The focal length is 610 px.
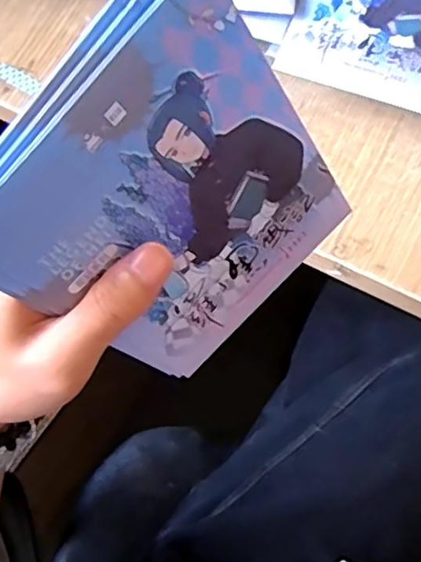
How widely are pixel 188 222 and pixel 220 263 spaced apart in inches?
1.21

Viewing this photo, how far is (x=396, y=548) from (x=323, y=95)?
0.327 m

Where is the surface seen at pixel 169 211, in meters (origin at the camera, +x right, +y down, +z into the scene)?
(-0.015, -0.025, 0.224)

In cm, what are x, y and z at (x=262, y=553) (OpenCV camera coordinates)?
(3.9, 20.1, 44.6)

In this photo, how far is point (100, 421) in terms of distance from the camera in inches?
44.59

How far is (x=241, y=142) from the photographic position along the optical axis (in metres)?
0.223

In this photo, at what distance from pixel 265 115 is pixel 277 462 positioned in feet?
1.101

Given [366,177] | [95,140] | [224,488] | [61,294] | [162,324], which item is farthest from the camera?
[224,488]

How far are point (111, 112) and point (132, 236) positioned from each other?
0.049 metres

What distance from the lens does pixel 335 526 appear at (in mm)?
438

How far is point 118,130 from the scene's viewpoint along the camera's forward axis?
0.629 ft

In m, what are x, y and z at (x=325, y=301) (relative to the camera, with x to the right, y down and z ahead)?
(0.122, 0.022, 0.664)

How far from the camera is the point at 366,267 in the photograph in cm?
40.9

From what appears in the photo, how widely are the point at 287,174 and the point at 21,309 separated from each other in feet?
0.377

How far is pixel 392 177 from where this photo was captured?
0.431m

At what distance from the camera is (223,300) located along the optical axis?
272mm

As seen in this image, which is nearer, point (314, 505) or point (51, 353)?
point (51, 353)

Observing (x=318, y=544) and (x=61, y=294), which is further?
(x=318, y=544)

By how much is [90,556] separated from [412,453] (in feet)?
1.153

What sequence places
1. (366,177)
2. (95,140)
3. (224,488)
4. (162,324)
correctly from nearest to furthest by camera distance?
(95,140)
(162,324)
(366,177)
(224,488)

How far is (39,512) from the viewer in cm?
108.7

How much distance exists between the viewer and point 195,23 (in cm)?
18.6
